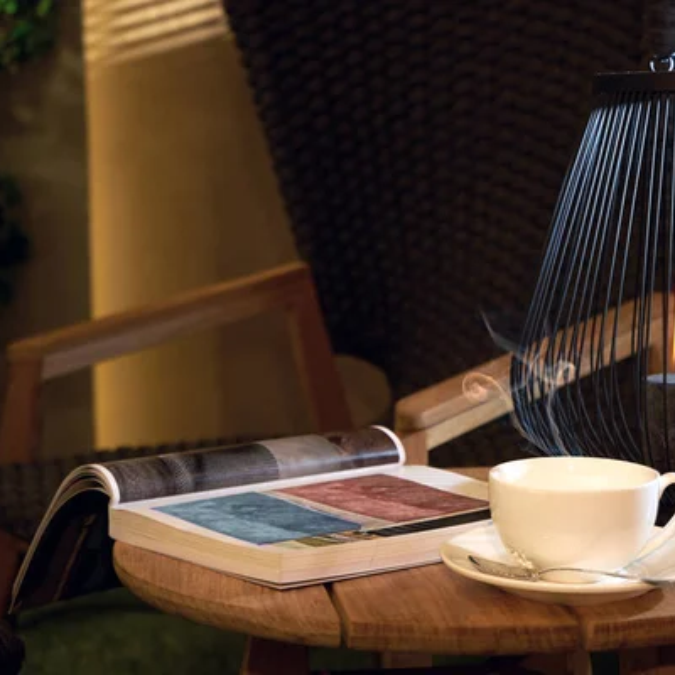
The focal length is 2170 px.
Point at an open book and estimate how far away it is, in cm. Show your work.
Pixel: (252, 515)
Edges: (36, 535), (485, 491)
Apparent span = √((485 - 36)² + (535 - 491)²) = 451 px
Real span ≈ 27.2 cm
Distance = focal length × real span / apparent span = 2170 × 27.2 / 451 = 130.9 cm
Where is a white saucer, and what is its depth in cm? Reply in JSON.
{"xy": [572, 594], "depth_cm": 114.6}
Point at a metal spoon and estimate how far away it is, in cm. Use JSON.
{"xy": [542, 572], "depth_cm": 117.2}
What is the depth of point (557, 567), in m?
1.17
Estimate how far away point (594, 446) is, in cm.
138.4
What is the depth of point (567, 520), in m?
1.15
